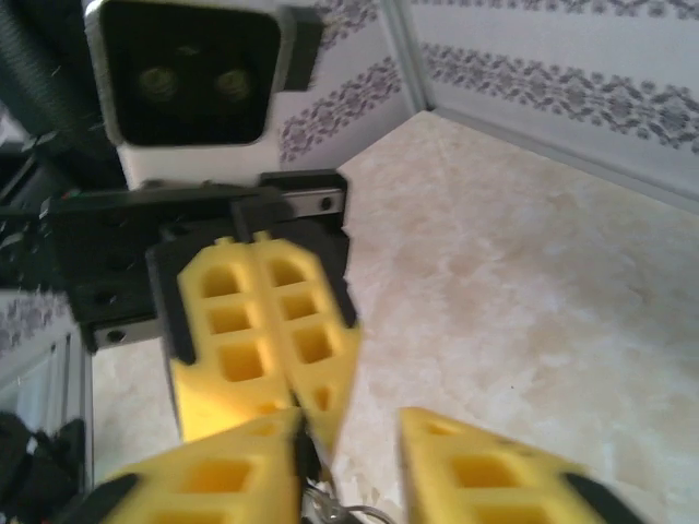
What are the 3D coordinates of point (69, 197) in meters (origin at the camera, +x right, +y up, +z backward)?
(-0.081, 0.020, -0.123)

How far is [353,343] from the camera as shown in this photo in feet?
0.38

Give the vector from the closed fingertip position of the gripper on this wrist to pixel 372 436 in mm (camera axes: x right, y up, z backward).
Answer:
(22, -127, -318)

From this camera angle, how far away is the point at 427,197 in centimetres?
62.0

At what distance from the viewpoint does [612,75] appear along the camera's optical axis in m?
0.47

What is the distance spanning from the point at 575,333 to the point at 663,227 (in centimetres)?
15.8

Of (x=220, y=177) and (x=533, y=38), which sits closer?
(x=220, y=177)

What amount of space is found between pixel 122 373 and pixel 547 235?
23.63 inches

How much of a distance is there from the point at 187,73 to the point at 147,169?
0.03m

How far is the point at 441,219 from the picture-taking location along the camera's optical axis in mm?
575

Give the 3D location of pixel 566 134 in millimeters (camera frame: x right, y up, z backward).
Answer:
(294, 179, -579)

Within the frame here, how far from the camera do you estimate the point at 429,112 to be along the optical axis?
30.68 inches

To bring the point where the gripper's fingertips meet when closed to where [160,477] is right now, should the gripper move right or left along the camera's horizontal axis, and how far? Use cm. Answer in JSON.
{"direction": "left", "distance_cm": 2.9}

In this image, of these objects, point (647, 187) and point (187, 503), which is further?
point (647, 187)

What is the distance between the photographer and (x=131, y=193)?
0.419 ft

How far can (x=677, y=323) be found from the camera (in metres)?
0.37

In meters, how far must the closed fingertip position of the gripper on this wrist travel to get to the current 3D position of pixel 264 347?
0.03

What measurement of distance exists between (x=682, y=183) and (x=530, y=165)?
0.17 meters

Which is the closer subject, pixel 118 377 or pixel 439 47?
pixel 118 377

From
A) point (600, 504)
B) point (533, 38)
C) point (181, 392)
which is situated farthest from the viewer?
point (533, 38)

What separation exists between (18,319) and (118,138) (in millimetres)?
756

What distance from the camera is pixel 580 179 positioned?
528 mm

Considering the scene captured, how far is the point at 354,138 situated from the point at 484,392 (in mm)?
555

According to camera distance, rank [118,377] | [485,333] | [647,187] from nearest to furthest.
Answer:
[485,333] < [647,187] < [118,377]

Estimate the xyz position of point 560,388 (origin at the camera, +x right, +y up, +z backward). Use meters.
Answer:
(0.185, -0.107, -0.374)

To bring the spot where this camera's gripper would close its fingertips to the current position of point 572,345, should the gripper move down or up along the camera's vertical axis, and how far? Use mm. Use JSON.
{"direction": "down", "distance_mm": 38}

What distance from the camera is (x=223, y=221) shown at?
13.5 cm
